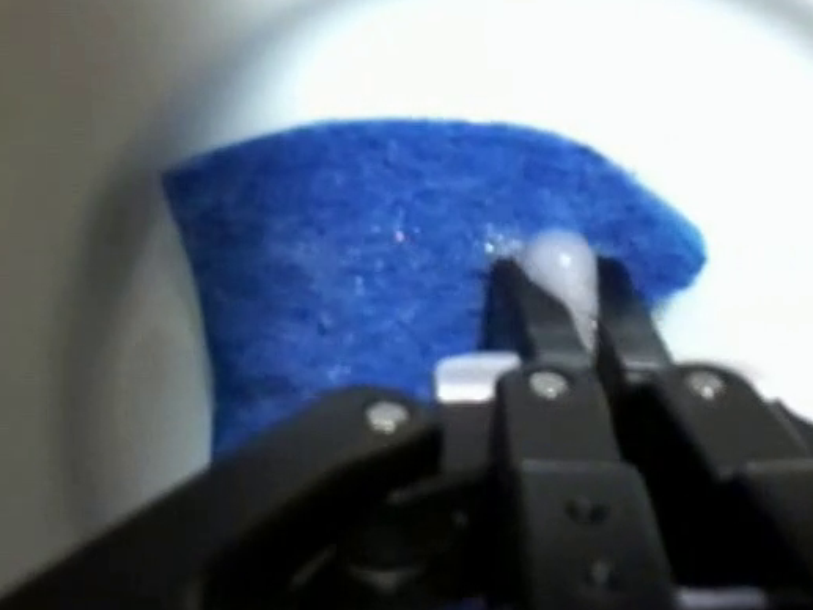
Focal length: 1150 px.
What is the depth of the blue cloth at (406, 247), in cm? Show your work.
Real span ≈ 6.9 cm
Opposite edges: (202, 307), (636, 181)
Span in the image = √((636 - 202)² + (307 - 181)²) = 452 px
Distance = focal length × real span / span in the image = 1150 × 6.9 / 452 = 17.6 cm
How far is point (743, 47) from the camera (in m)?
0.178
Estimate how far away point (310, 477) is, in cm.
10.9
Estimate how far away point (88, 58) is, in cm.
16.7
